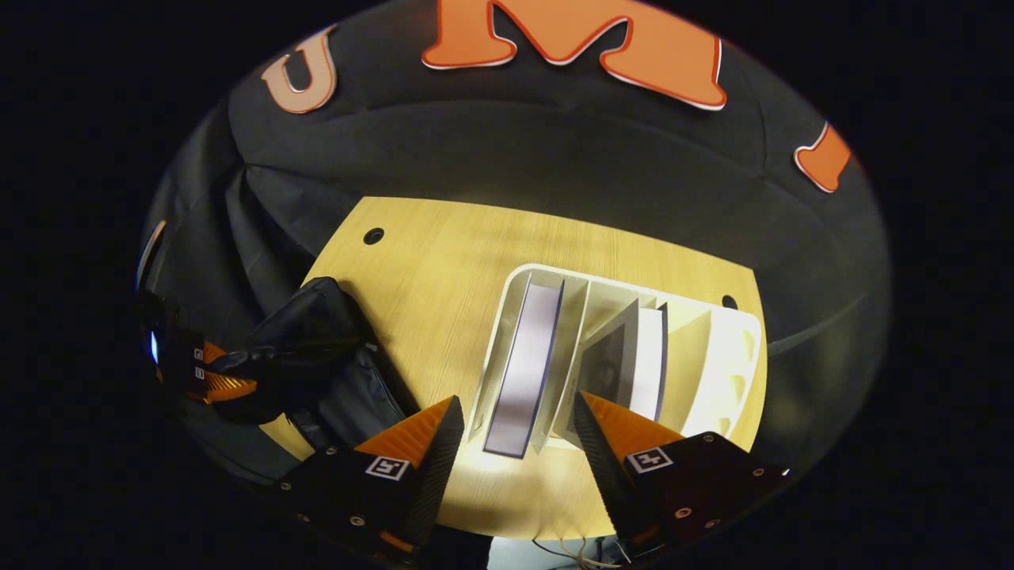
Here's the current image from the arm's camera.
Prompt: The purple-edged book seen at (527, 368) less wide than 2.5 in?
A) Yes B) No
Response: A

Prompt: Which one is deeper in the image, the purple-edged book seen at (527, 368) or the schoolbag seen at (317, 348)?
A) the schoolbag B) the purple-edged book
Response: A

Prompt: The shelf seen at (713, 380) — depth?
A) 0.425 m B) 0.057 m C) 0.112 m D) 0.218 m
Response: D

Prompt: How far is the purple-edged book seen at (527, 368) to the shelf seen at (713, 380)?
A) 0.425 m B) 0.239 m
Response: B

